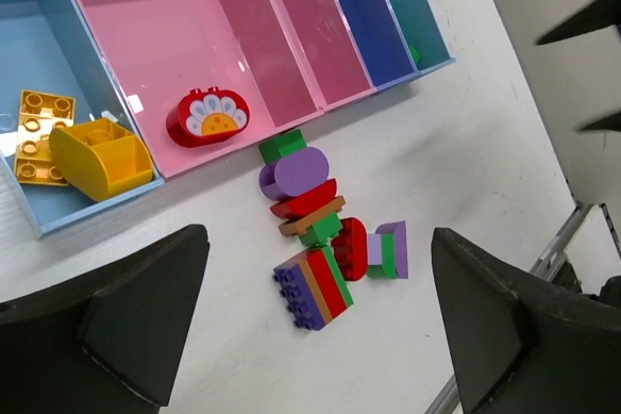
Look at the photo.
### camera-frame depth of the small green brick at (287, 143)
It's about 15.4 inches away.

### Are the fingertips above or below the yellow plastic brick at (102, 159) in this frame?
The fingertips appear below the yellow plastic brick at (102, 159) in the frame.

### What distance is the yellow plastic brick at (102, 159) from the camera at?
Close to 9.8 inches.

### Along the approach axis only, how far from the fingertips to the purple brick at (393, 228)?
7.0 inches or so.

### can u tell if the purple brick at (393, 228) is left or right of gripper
Right!

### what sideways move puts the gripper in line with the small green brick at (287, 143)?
Roughly 1.5 inches to the left for the small green brick at (287, 143).

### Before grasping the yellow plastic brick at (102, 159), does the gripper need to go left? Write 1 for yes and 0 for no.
1

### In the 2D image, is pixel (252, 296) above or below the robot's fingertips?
Pixel (252, 296) appears below the robot's fingertips in the 2D image.

